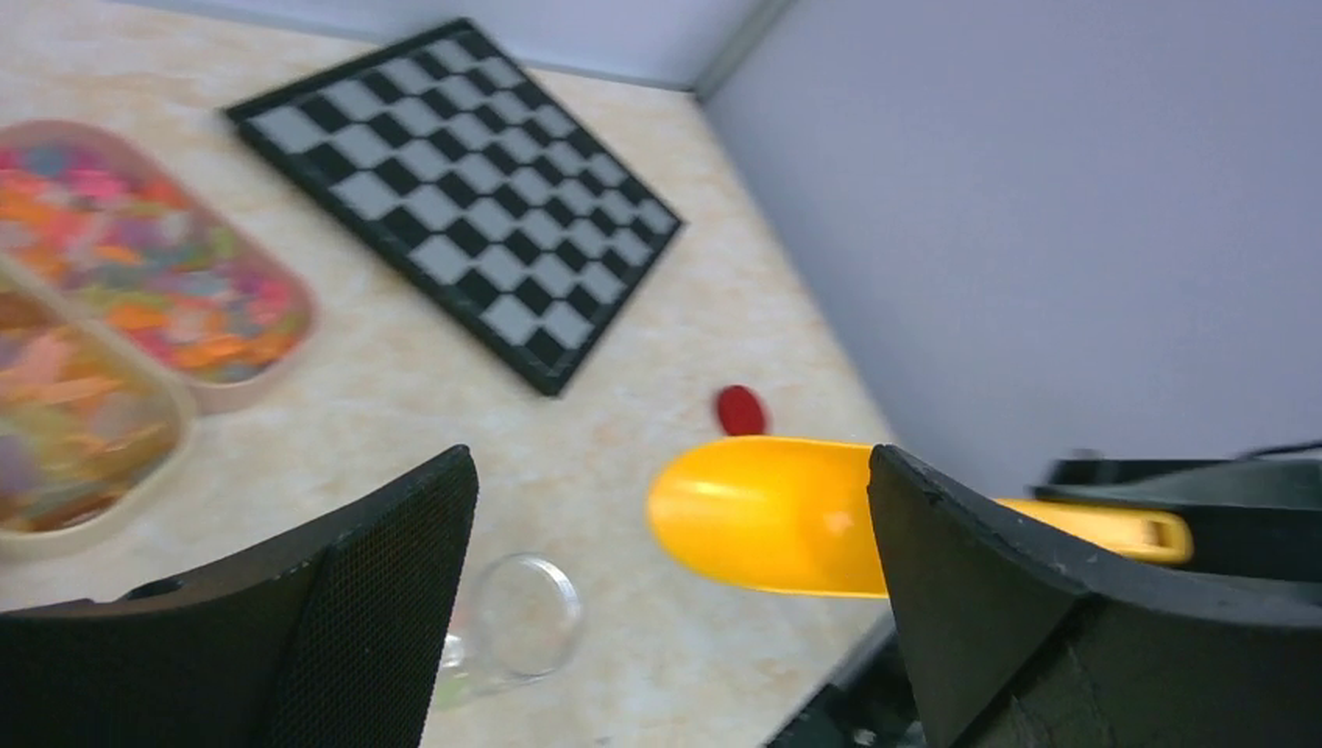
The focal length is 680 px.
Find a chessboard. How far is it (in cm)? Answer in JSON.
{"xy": [420, 136], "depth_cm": 57.5}
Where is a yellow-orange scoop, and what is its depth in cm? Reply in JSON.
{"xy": [759, 515], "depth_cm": 25.0}
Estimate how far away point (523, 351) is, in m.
0.536
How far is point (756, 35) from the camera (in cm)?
93.2
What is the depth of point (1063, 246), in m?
0.740
